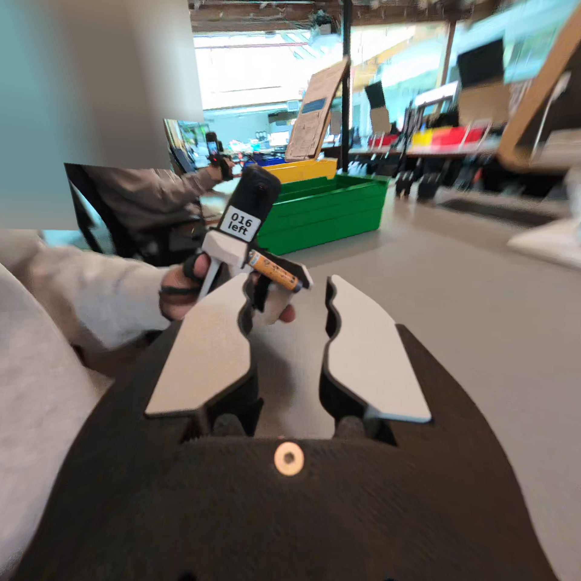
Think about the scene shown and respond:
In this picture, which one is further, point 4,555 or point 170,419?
point 4,555

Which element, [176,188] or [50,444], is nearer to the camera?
[50,444]

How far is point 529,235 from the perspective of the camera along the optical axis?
0.418 metres

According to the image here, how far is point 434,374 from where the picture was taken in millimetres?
75

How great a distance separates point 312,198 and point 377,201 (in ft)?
0.504

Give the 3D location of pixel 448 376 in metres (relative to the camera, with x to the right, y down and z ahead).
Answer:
(0.048, 0.026, 0.074)

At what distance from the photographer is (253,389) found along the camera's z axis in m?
0.078

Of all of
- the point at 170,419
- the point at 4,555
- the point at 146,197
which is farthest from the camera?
the point at 146,197

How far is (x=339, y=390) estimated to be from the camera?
70mm

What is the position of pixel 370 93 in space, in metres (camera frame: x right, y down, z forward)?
(0.797, -1.957, 2.420)

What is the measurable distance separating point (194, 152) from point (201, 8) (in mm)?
2442

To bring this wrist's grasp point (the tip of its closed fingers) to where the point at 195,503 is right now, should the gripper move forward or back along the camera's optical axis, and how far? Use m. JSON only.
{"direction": "back", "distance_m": 0.102}

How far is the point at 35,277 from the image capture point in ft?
0.917

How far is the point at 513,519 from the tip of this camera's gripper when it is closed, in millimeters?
119

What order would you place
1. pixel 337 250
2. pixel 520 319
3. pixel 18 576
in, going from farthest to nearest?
1. pixel 337 250
2. pixel 520 319
3. pixel 18 576

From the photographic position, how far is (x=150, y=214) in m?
0.987

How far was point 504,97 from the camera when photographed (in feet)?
4.888

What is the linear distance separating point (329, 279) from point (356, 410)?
0.223 ft

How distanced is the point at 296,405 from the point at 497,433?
0.478 feet

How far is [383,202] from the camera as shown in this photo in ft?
1.690

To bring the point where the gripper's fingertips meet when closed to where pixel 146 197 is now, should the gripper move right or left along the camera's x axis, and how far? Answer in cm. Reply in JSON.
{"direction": "left", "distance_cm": 55.0}

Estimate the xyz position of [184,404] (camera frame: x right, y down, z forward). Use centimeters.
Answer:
(-2.8, 3.0, 6.4)

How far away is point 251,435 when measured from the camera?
191 millimetres

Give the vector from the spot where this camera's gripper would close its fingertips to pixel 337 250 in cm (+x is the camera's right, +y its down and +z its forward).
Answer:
(9.2, -7.2, 33.3)

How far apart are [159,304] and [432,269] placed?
0.379 m

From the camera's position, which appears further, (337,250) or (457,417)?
(337,250)

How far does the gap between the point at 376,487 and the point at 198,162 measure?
5.324 m
